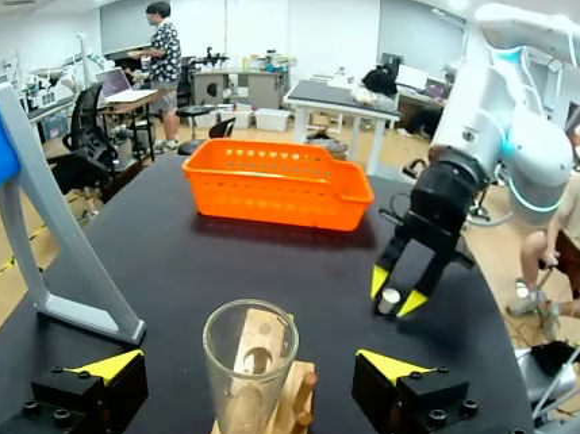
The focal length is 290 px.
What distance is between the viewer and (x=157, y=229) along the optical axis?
0.418 metres

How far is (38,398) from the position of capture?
4.6 centimetres

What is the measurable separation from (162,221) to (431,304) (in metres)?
0.428

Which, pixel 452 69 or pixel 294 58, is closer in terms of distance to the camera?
pixel 452 69

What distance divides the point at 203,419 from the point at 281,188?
314 millimetres

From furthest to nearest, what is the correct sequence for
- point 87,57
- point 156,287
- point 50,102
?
point 50,102, point 87,57, point 156,287

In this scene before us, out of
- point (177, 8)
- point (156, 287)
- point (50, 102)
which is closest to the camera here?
point (156, 287)

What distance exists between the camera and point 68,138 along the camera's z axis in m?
1.426

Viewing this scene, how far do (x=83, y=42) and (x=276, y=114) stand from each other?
2435mm

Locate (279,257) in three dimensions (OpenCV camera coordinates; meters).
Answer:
(-0.015, 0.056, 0.393)

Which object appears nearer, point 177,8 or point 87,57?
point 87,57

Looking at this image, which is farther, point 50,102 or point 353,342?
point 50,102

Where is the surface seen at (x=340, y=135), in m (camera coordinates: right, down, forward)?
(0.675, -1.072, 3.659)

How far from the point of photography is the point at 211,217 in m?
0.457

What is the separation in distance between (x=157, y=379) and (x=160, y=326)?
6.6 centimetres

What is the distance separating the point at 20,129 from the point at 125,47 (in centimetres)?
625.2

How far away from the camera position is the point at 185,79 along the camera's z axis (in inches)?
145.05

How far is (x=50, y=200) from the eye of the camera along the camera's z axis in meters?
0.161

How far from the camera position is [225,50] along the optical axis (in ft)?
14.670

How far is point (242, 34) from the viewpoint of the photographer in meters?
4.301

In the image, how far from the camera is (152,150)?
2302 mm

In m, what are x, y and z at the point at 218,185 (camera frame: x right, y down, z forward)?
(-0.106, -0.048, 0.418)

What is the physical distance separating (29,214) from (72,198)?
45.4 centimetres
